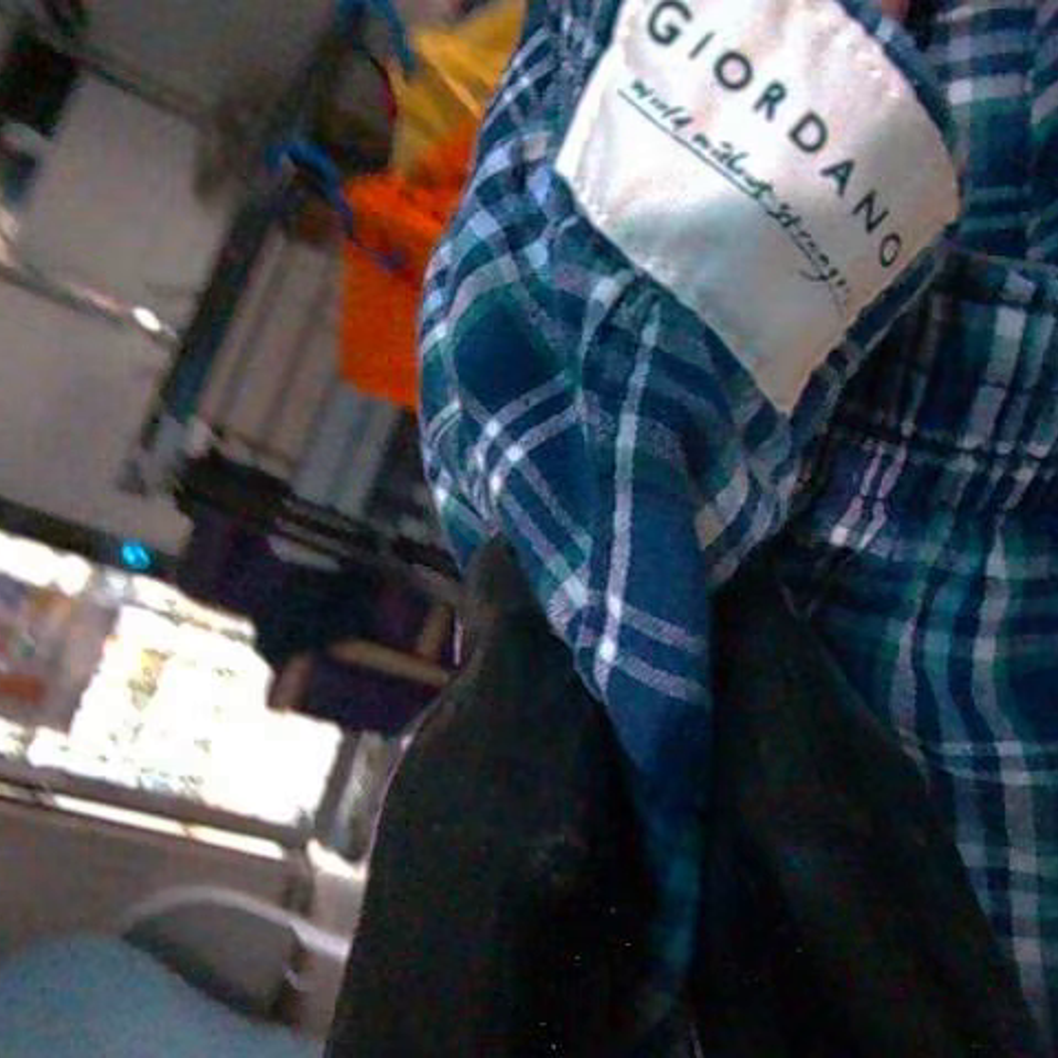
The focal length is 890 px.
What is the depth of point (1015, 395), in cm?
10.3
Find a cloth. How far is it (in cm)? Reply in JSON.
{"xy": [653, 552], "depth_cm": 6.4}
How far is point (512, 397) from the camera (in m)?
0.081
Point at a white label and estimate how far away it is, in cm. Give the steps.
Position in the image: (761, 164)
Opposite edges: (646, 269), (880, 38)
Span in pixels = √((880 − 646)² + (269 − 38)²) = 329 px
Real span ≈ 2.4 cm
Distance = focal length × real span / span in pixels = 890 × 2.4 / 329 = 6.5 cm
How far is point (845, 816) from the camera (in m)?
0.057
